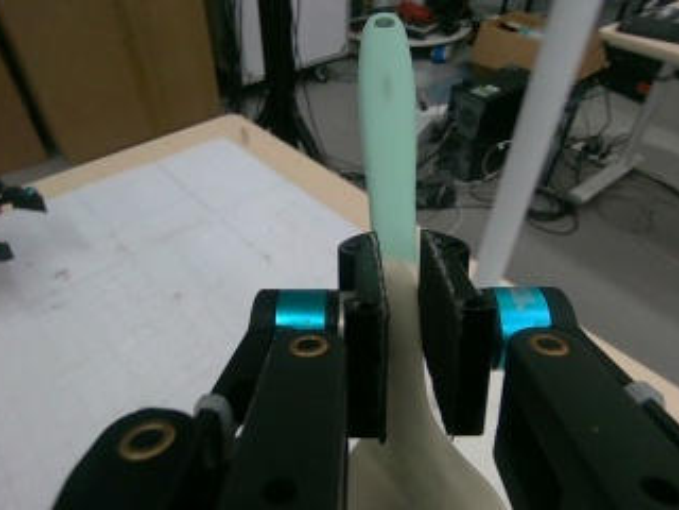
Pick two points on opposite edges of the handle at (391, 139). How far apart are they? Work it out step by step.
Real size ~ 1.7 cm
Edge pixels: (362, 140), (417, 139)
Apparent size = sqrt((417 - 362)**2 + (140 - 139)**2) = 55 px
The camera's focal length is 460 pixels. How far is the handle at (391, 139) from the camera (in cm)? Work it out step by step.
Distance = focal length * real size / apparent size = 460 * 1.7 / 55 = 14.2 cm
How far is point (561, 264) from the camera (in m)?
1.568
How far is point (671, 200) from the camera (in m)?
1.859
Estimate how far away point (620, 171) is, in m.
1.895
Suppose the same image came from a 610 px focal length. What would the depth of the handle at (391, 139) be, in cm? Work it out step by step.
Distance = focal length * real size / apparent size = 610 * 1.7 / 55 = 18.9 cm
